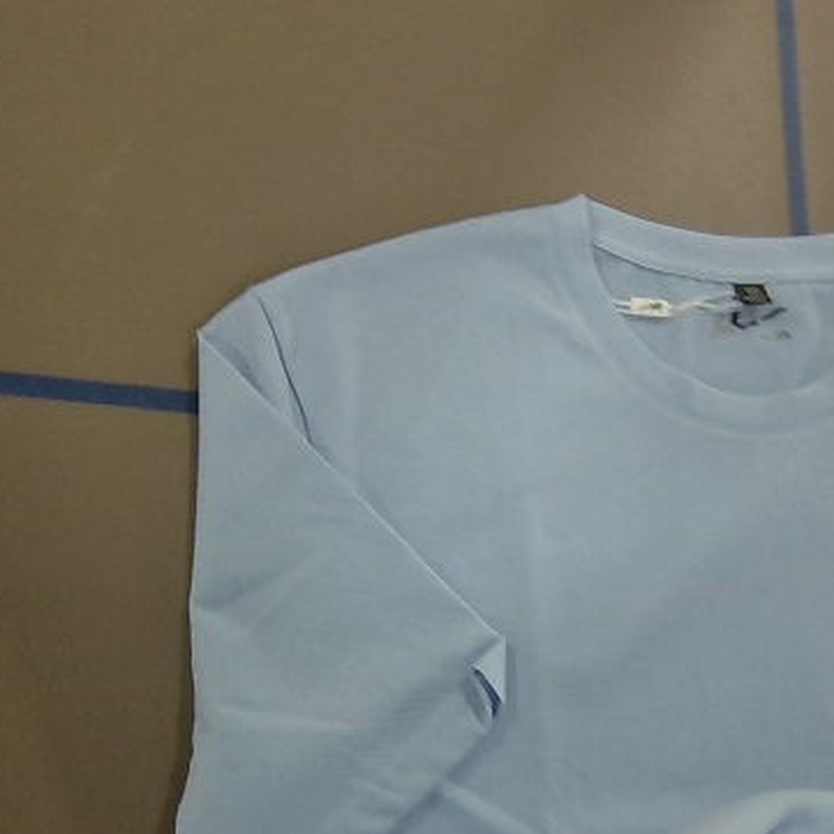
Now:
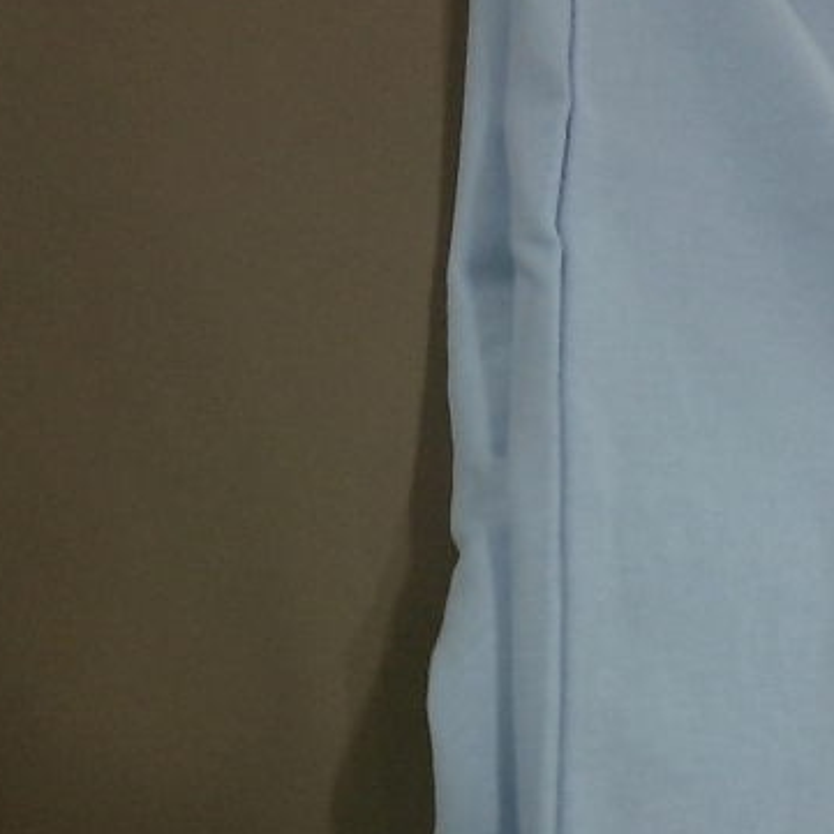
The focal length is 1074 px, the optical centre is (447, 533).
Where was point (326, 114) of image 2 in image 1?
[128, 529]
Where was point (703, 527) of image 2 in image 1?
[317, 716]
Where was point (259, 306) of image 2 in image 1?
[99, 632]
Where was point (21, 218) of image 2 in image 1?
out of view
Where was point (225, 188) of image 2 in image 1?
[80, 574]
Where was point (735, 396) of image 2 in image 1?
[335, 648]
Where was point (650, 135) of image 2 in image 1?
[292, 517]
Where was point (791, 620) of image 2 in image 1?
[360, 757]
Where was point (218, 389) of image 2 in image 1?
[81, 675]
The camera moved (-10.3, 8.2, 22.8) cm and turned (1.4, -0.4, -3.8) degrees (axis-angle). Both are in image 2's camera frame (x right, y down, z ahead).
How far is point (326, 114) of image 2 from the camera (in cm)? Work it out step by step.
Same point in image 1: (128, 529)
Lens distortion: small
With the camera's turn undone = (128, 529) rotated by (-1.4, 0.4, 3.8) degrees = (136, 534)
Shift in y = 534 − 114 = 420 px
Pixels from centre = 534 − 533 = 1 px
Depth = (focal length × move down − pixels from centre × move ahead) ÷ shift = (1074 × 8.2 − 1 × 22.8) ÷ 420 = (8806.8 − 22.8) ÷ 420 = 8784 ÷ 420 = 20.9 cm
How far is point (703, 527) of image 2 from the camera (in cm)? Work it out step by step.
Same point in image 1: (317, 716)
Lens distortion: small
With the camera's turn undone = (317, 716) rotated by (-1.4, 0.4, 3.8) degrees = (311, 734)
Shift in x = 311 − 703 = -392 px
Pixels from centre = 311 − 447 = -136 px
Depth = (focal length × move right − pixels from centre × move ahead) ÷ shift = (1074 × (-10.3) − (-136) × 22.8) ÷ (-392) = (-11062.2 − (-3100.8)) ÷ (-392) = -7961.4 ÷ (-392) = 20.3 cm
